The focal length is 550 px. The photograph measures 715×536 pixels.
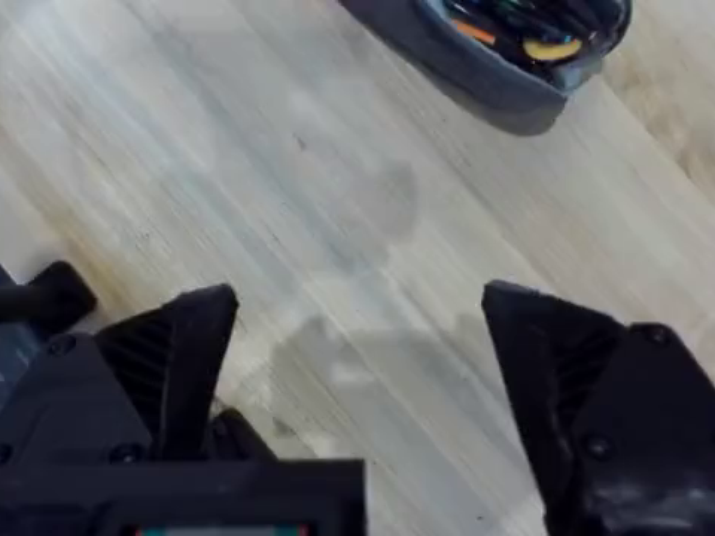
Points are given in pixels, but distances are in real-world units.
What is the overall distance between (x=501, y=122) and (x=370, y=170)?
108 millimetres

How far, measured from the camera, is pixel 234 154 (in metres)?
0.42

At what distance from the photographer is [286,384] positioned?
41.7 centimetres

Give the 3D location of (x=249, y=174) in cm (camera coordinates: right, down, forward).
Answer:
(-8.4, -7.2, 42.1)

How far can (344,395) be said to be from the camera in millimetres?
417

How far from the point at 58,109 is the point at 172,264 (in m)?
0.15

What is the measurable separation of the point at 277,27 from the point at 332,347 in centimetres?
25.3

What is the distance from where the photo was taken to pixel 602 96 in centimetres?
42.1

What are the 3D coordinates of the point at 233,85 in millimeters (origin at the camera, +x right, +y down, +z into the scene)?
(-97, -142, 422)

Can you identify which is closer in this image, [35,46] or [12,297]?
[12,297]

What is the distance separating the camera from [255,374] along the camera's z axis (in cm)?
41.7

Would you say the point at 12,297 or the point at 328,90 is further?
the point at 328,90

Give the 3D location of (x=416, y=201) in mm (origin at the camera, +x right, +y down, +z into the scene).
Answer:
(45, -51, 420)

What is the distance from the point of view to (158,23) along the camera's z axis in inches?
16.68

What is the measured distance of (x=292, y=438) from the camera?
416mm

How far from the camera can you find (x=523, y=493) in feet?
1.36

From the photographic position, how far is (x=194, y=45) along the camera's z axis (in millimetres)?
423

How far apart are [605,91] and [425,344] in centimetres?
24.2

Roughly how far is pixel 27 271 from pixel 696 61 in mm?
543

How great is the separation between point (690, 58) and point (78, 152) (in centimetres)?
48.2
